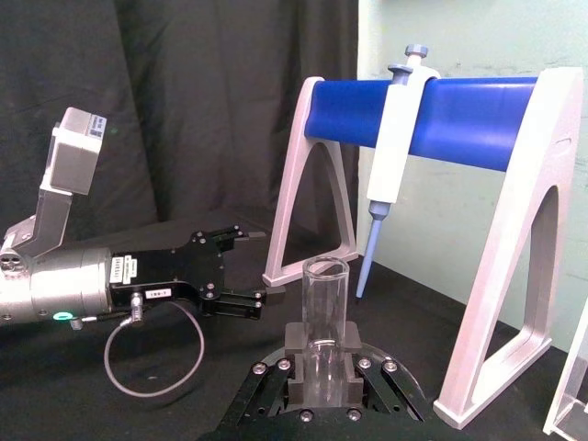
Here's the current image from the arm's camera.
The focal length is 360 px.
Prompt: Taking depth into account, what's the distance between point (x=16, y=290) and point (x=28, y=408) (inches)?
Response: 5.4 in

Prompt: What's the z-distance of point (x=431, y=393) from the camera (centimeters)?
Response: 34.3 cm

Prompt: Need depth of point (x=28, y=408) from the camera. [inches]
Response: 12.9 in

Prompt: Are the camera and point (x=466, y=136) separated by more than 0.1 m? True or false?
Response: true

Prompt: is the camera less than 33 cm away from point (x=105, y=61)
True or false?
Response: false

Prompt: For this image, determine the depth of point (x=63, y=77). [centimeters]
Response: 57.2 cm

